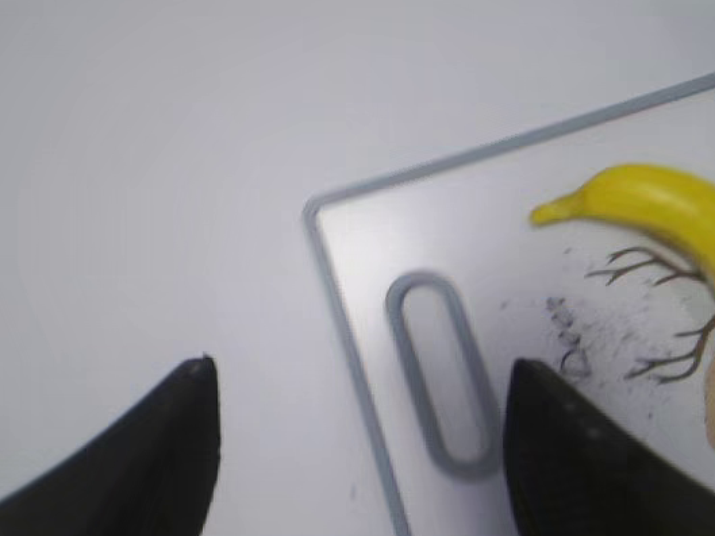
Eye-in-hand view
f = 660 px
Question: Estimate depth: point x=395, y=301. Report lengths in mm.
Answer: Roughly 348 mm.

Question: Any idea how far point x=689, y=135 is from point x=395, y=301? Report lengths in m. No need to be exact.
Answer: Roughly 0.17 m.

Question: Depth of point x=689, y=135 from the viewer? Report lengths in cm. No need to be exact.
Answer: Roughly 34 cm.

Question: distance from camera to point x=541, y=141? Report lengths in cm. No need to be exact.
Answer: Roughly 34 cm.

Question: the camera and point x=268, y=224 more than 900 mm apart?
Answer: No.

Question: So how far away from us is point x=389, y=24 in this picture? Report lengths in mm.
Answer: Roughly 360 mm.

